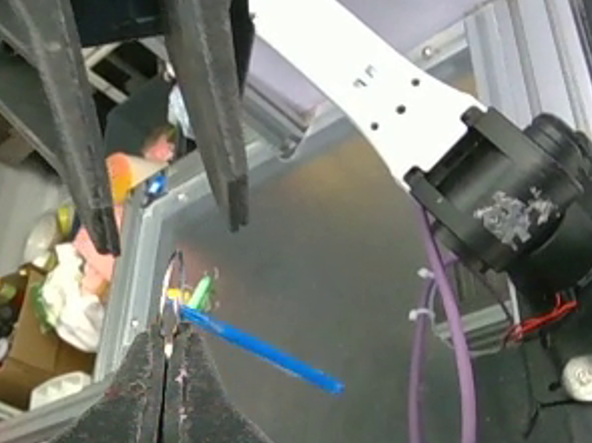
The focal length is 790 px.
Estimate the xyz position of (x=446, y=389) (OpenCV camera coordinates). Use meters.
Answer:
(0.105, 0.120, 0.569)

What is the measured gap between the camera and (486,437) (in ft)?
1.74

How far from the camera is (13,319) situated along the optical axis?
2111 millimetres

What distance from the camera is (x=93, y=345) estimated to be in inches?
79.61

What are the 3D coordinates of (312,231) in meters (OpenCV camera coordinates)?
(0.013, 0.010, 0.752)

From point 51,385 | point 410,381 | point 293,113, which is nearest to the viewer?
point 410,381

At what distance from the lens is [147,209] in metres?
0.99

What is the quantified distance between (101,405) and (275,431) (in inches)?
22.67

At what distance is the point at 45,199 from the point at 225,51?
2857 millimetres

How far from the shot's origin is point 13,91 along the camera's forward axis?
7.15 inches

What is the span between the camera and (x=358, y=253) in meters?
0.70

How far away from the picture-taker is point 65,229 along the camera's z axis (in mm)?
2480

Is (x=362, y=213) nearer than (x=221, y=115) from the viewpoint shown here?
No

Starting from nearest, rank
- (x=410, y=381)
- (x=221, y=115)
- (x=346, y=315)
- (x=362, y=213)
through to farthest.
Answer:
(x=221, y=115), (x=410, y=381), (x=346, y=315), (x=362, y=213)

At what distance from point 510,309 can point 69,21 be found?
1.545 feet

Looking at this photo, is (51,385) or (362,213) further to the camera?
(51,385)

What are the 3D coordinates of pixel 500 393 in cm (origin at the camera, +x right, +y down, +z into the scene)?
(13.5, 11.5, 53.8)

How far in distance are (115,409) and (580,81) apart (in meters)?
0.59

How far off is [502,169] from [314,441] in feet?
0.93

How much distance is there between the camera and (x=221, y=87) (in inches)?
5.88

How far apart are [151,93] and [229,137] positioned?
2.54m

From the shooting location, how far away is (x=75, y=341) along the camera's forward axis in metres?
2.01

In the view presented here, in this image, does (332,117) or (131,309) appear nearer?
(332,117)
